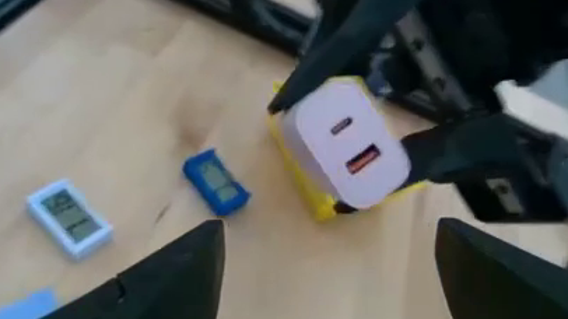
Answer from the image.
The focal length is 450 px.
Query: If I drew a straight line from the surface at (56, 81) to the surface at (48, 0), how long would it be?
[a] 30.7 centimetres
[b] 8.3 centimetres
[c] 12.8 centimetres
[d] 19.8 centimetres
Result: c
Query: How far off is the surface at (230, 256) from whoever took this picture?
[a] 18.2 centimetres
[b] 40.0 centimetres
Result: b
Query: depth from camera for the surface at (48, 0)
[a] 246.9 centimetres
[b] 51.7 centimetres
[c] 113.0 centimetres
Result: b
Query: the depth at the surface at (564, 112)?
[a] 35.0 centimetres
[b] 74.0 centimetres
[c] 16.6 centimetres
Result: b
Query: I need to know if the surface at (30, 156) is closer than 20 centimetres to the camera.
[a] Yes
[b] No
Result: b
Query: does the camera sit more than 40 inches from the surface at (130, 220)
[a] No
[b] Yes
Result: a
